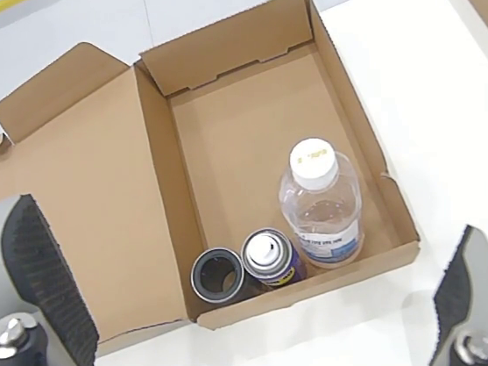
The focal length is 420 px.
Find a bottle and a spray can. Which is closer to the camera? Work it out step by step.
Bottle: at (318, 195), depth ~ 28.8 cm
Spray can: at (272, 259), depth ~ 34.0 cm
Compare the depths: 28.8 < 34.0
Closer to the camera: bottle
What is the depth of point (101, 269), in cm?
43.0
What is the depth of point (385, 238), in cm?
42.4
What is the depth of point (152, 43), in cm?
170.9
